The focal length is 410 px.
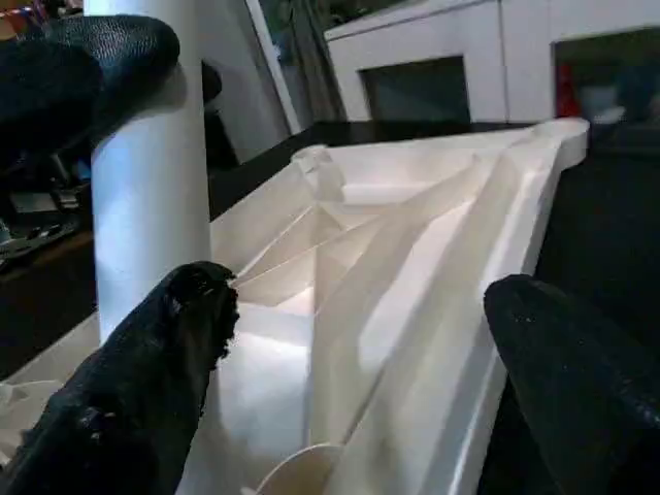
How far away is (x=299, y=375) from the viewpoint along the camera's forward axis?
0.288 m

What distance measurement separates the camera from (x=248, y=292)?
1.327ft

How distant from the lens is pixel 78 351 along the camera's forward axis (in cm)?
34.8

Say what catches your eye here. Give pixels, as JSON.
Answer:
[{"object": "ribbed underside", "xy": [413, 259]}]

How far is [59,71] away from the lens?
0.121 metres

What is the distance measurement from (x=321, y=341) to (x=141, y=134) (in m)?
0.208

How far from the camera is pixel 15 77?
117 millimetres

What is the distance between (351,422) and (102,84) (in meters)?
0.215

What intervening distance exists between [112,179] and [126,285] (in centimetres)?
3.6

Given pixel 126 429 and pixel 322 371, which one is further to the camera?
pixel 322 371

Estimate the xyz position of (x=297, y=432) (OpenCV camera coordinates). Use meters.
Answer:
(-0.019, 0.110, 0.243)

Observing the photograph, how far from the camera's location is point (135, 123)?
0.136 metres

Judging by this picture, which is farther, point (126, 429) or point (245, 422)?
point (245, 422)

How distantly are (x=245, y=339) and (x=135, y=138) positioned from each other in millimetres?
232

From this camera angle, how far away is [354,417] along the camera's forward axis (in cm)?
24.9

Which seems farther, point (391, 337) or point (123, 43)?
point (391, 337)

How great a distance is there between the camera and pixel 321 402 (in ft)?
0.852

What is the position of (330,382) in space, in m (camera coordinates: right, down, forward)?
(0.001, 0.091, 0.278)
